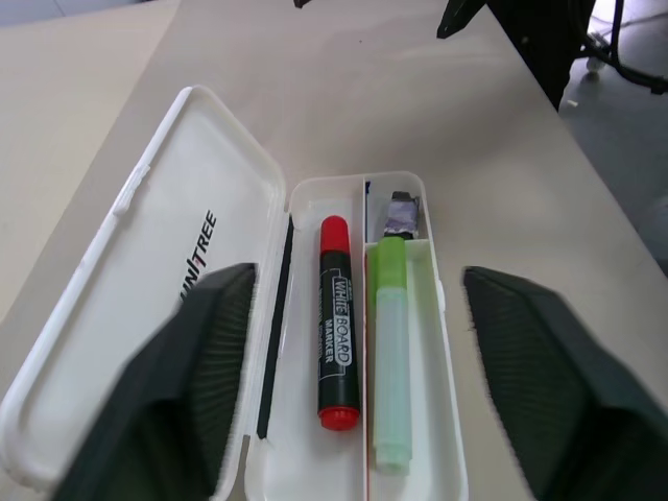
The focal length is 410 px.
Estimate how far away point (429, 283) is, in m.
0.217
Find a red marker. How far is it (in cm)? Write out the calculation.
Location: (337, 364)
Edges: (319, 323), (354, 323)
Size in pixels = 354 - 319 = 35 px
True size ≈ 1.6 cm
Depth = focal length * true size / size in pixels = 410 * 1.6 / 35 = 18.7 cm
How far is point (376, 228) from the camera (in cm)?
25.0
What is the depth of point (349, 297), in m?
0.205
